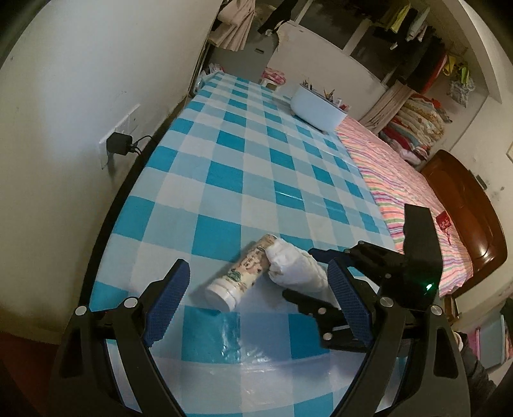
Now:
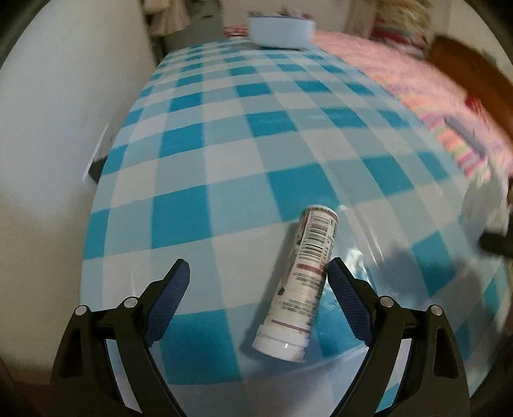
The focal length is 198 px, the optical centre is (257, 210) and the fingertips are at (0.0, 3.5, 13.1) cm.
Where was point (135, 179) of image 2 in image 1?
[182, 190]
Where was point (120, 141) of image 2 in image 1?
[169, 144]
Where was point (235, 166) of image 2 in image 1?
[261, 220]
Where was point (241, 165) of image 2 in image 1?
[265, 220]
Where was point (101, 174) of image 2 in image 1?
[147, 165]
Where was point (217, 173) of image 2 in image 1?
[248, 219]
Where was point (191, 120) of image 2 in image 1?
[233, 163]
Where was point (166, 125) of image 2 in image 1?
[213, 154]
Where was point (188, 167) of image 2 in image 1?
[228, 205]
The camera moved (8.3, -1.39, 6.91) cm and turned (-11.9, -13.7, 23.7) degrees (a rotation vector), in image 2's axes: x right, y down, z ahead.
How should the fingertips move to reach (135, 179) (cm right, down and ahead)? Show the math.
Match in image 1: (182, 190)
Lens distortion: too large to triangulate
Estimated depth ≈ 18.9 cm
Right of the camera ≈ -13.7 cm
Down from the camera ≈ -3.5 cm
From the fingertips = (right, down, depth) - fingertips = (-13.7, -3.5, 18.9) - (0.0, 3.5, 13.1) = (-13.7, -7.0, 5.8) cm
Would closing now pinch that exact spot? no
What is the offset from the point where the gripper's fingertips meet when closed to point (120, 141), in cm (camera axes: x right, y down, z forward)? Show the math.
Match in image 1: (169, 144)
Lens distortion: too large to triangulate
Estimated depth ≈ 23.1 cm
Right of the camera ≈ -20.5 cm
Down from the camera ≈ -10.4 cm
From the fingertips = (right, down, depth) - fingertips = (-20.5, -10.4, 23.1) - (0.0, 3.5, 13.1) = (-20.5, -13.9, 10.0) cm
Would closing now pinch that exact spot? no
